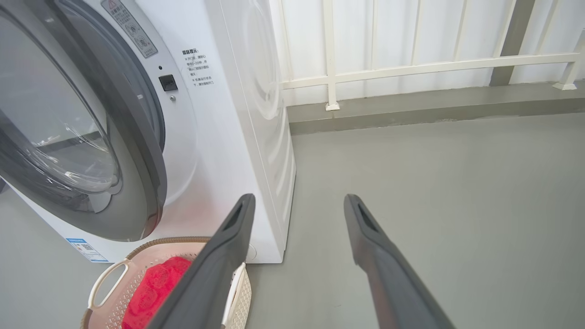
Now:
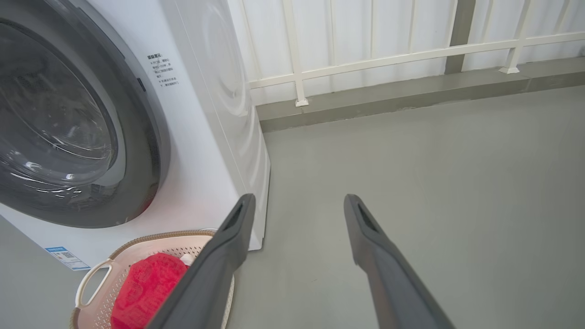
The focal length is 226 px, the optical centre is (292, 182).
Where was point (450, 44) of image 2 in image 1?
[501, 53]
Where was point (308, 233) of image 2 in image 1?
[333, 250]
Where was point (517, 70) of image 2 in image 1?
[574, 87]
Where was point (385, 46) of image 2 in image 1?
[427, 52]
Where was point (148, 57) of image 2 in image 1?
[183, 53]
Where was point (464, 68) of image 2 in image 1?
[512, 81]
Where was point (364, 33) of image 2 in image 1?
[405, 37]
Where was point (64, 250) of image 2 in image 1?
[84, 242]
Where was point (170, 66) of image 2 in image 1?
[205, 64]
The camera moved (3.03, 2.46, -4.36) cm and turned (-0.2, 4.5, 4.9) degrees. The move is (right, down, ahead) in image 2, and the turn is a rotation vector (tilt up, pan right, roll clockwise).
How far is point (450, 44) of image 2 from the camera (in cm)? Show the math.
Match in image 1: (501, 53)
Lens distortion: too large to triangulate
Depth ≈ 117.2 cm
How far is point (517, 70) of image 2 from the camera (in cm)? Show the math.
Match in image 1: (574, 87)
Lens distortion: too large to triangulate
Depth ≈ 117.1 cm
